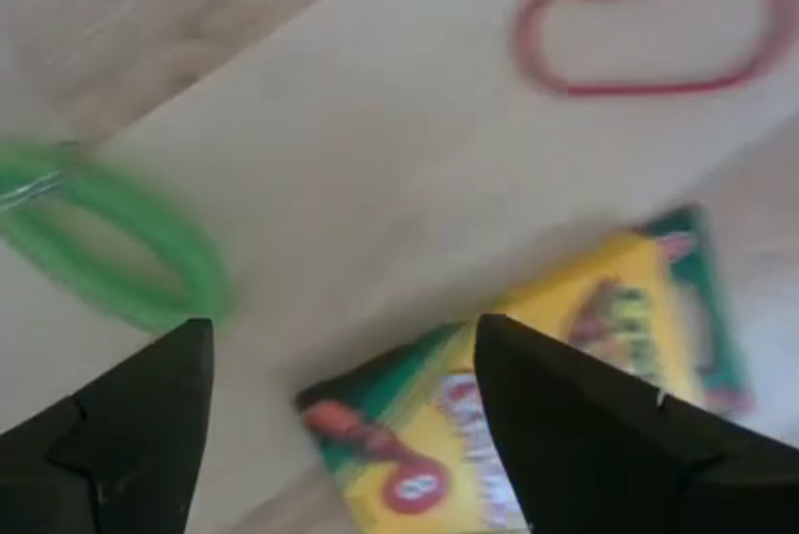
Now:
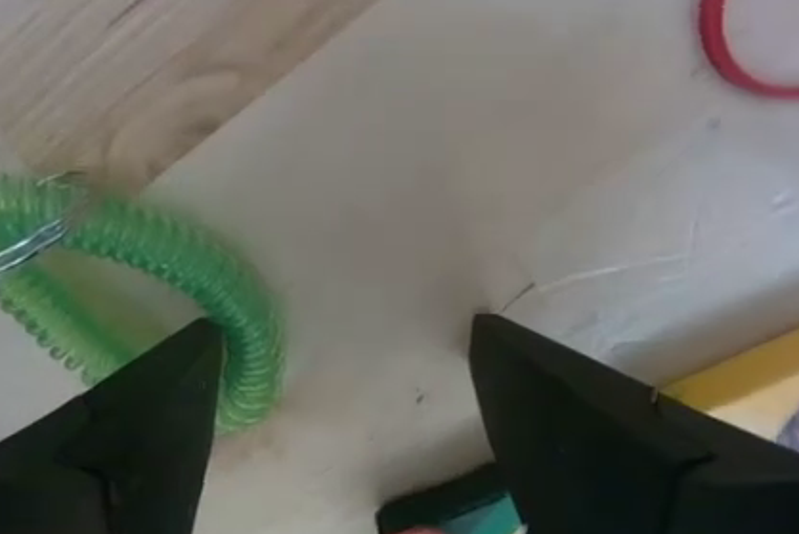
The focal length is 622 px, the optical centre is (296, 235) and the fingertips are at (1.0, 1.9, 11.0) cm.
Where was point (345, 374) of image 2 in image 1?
[276, 286]
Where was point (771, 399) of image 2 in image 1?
[558, 299]
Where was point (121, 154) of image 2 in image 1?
[121, 94]
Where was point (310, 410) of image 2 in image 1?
[248, 314]
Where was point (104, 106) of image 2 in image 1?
[113, 55]
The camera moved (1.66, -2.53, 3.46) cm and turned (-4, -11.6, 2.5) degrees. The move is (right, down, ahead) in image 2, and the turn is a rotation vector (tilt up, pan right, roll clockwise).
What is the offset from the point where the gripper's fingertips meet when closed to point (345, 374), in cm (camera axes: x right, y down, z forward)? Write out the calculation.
In image 1: (276, 286)
Lens distortion: small
With the camera's turn undone = (276, 286) rotated by (4, 11.6, -2.5) degrees = (404, 241)
Disparity in y = 241 - 374 = -133 px
Pixels from centre = 241 - 235 = 6 px
Depth = (focal length × move down - pixels from centre × move ahead) / disparity = (622 × (-2.53) - 6 × 3.46) / (-133) = (-1573.66 - 20.76) / (-133) = -1594.42 / (-133) = 12.0 cm
Right of the camera = (x - centre x) × depth / focal length = (345 - 296) × 12.0 / 622 = 0.9 cm
Down from the camera = (y - centre y) × depth / focal length = (374 - 235) × 12.0 / 622 = 2.7 cm
Offset = (right, down, depth) - fingertips = (0.9, 2.7, 12.0) - (1.0, 1.9, 11.0) = (-0.1, 0.8, 1.0) cm
Would the fingertips close on that exact spot? maybe
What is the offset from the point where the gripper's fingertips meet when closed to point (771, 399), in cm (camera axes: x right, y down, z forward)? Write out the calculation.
In image 1: (558, 299)
Lens distortion: small
With the camera's turn undone = (558, 299) rotated by (4, 11.6, -2.5) degrees = (723, 244)
Disparity in y = 244 - 399 = -155 px
Pixels from centre = 244 - 235 = 9 px
Depth = (focal length × move down - pixels from centre × move ahead) / disparity = (622 × (-2.53) - 9 × 3.46) / (-155) = (-1573.66 - 31.14) / (-155) = -1604.8 / (-155) = 10.4 cm
Right of the camera = (x - centre x) × depth / focal length = (771 - 296) × 10.4 / 622 = 7.9 cm
Down from the camera = (y - centre y) × depth / focal length = (399 - 235) × 10.4 / 622 = 2.7 cm
Offset = (right, down, depth) - fingertips = (7.9, 2.7, 10.4) - (1.0, 1.9, 11.0) = (6.9, 0.8, -0.6) cm
Would the fingertips close on that exact spot? no
